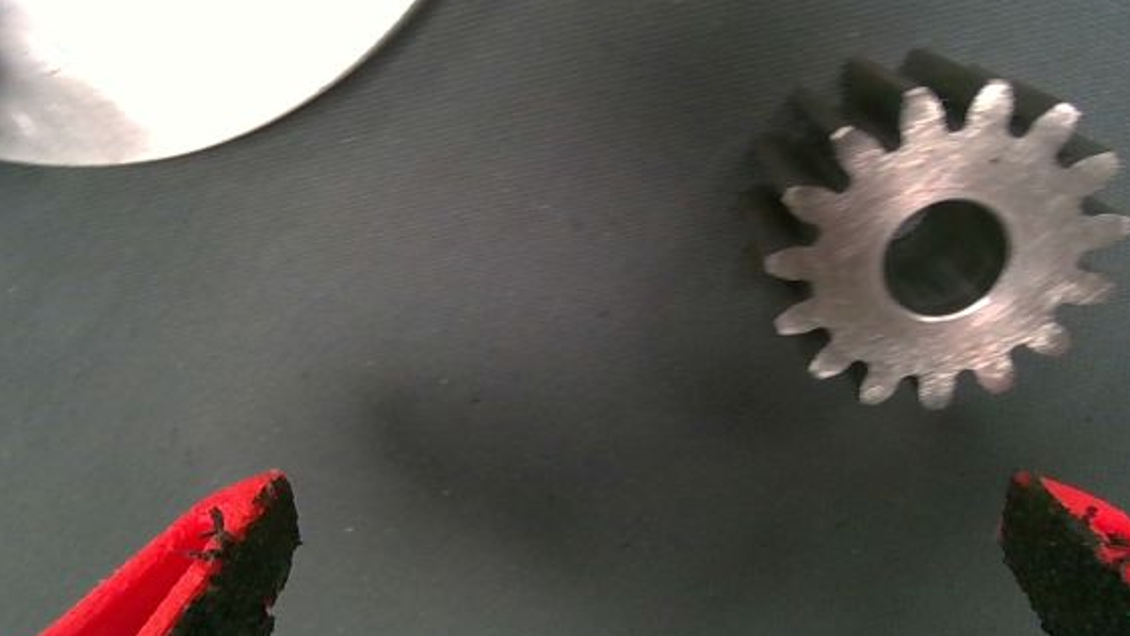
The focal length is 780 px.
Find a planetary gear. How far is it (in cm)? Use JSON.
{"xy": [943, 229], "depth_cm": 10.3}
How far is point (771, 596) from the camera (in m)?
0.148
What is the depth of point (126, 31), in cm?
10.1
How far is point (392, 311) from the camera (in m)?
0.125
